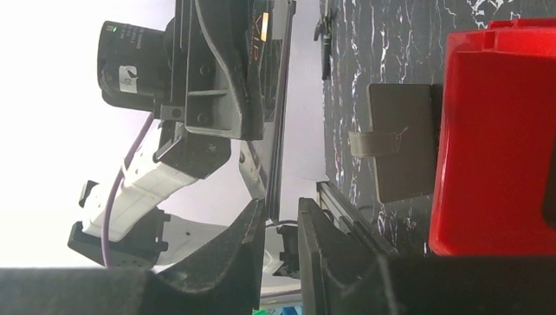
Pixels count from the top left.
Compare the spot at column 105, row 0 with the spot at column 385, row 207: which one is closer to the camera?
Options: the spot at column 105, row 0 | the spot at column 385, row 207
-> the spot at column 385, row 207
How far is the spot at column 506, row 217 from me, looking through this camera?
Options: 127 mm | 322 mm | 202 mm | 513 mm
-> 202 mm
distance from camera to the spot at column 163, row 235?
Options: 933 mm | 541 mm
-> 541 mm
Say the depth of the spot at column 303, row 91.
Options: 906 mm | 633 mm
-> 906 mm
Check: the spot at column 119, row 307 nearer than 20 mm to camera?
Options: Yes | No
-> No
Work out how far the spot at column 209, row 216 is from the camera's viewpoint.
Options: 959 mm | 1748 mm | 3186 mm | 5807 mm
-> 959 mm
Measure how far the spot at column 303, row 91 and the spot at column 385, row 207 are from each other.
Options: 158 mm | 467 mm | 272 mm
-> 467 mm
